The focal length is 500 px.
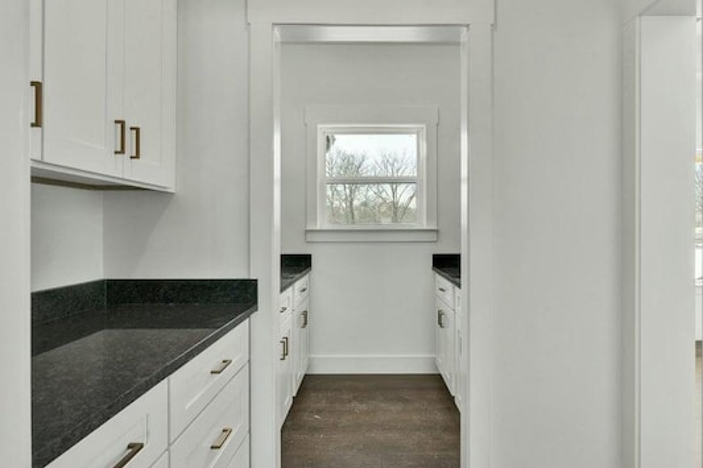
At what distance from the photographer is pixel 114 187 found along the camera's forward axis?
2001mm

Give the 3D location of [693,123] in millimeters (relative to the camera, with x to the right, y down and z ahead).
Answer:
(1355, -439, 1946)

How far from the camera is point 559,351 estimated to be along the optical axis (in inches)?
81.7

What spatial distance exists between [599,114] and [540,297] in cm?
80

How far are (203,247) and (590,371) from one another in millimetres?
1687

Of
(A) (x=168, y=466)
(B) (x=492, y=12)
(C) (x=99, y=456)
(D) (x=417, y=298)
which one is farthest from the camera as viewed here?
(D) (x=417, y=298)

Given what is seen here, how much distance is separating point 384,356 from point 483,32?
273 centimetres

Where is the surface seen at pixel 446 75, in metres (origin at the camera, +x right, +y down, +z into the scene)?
(0.77, -1.28, 4.03)

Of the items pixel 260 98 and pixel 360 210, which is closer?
pixel 260 98

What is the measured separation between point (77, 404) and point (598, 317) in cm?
191

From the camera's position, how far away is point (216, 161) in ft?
6.80

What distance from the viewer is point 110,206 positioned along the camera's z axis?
2.09 meters

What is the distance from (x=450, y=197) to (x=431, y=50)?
1.18 m

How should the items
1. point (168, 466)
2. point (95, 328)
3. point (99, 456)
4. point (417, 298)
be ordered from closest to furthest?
point (99, 456) < point (168, 466) < point (95, 328) < point (417, 298)

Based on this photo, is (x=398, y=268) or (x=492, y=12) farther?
(x=398, y=268)

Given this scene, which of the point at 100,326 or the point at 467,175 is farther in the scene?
the point at 467,175

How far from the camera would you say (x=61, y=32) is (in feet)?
4.06

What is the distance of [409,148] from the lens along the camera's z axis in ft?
13.7

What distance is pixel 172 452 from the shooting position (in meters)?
1.28

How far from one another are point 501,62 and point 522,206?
603 millimetres

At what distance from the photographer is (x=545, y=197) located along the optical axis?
207cm

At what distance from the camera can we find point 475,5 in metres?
2.03

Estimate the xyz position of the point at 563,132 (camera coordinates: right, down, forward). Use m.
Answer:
(0.88, -0.42, 2.06)
